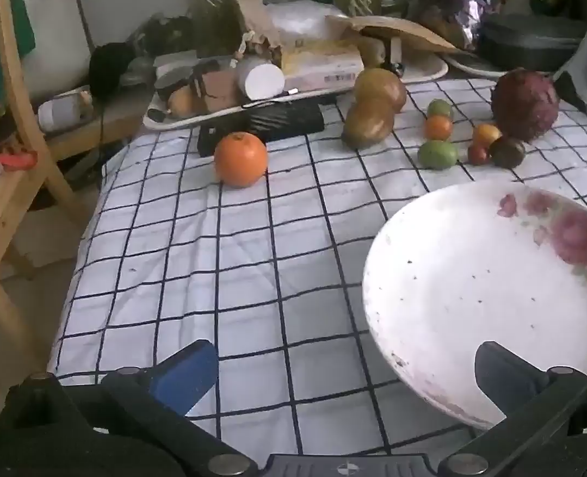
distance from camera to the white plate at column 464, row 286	25.6 cm.
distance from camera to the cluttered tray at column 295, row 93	49.2 cm.
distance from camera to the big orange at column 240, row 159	36.3 cm.
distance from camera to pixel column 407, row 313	24.5 cm.
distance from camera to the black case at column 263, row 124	45.1 cm.
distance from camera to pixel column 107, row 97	84.6 cm.
